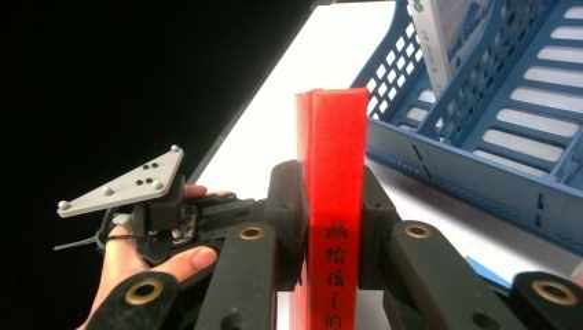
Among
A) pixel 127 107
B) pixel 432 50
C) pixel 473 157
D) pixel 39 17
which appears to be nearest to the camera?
pixel 473 157

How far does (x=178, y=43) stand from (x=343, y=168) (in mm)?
1288

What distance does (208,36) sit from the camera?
124.7 cm

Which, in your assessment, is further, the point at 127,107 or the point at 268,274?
the point at 127,107

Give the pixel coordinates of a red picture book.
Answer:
(337, 138)

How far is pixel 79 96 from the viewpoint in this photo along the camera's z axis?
1.011m

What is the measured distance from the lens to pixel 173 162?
235 mm

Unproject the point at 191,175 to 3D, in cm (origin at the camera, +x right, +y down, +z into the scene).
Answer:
(-47.9, 4.7, 144.3)

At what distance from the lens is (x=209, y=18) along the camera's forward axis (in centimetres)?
122.1

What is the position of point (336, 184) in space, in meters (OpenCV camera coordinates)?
(0.011, 0.005, 0.072)

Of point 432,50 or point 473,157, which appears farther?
point 432,50

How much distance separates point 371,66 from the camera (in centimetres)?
28.5

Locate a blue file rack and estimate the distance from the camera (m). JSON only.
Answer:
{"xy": [497, 138], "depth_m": 0.270}

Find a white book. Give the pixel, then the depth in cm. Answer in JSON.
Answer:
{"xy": [446, 33], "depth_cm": 20.2}

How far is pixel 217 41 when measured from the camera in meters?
1.284

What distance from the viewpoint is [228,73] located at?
1379 millimetres

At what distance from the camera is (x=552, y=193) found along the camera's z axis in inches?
6.30

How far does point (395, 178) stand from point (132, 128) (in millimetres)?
1147

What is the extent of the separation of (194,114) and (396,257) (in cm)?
137.5

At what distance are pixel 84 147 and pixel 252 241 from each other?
126.2 centimetres
